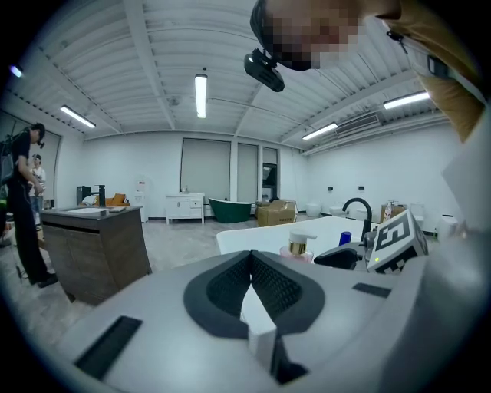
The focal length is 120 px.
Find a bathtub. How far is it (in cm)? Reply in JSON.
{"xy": [227, 212], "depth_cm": 298.2}
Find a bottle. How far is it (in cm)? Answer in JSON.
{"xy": [295, 252], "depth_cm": 21.3}
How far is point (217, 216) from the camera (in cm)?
308.2
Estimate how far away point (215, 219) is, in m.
3.399
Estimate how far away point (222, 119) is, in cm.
283.5
